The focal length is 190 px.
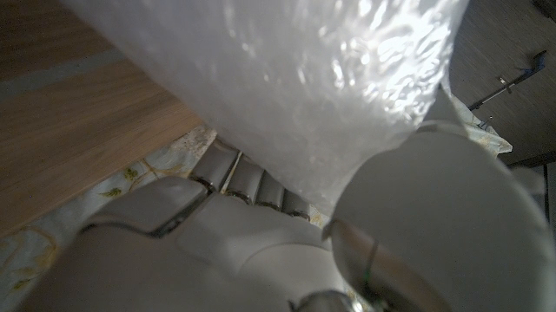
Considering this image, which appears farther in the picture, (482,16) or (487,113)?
(487,113)

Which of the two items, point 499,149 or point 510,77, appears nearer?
point 499,149

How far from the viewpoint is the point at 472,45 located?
5.168ft

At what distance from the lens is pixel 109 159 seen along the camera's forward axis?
0.384 meters

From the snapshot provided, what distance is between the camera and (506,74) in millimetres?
1573

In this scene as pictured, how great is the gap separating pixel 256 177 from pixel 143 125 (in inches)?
15.52

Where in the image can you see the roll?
(287, 87)

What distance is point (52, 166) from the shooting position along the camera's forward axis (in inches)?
12.18

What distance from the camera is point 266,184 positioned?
10.5 centimetres

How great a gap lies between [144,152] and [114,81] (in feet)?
0.663

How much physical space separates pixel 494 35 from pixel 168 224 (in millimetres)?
2412

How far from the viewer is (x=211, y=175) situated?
92mm

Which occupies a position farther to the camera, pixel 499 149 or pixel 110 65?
pixel 499 149

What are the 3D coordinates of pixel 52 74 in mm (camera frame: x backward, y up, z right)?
(-225, 96, -267)

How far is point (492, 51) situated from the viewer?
1.548 metres

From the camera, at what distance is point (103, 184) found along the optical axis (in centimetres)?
42.3

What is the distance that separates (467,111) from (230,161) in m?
1.276

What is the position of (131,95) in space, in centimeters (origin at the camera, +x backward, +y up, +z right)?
(-32.0, 10.3, -24.9)
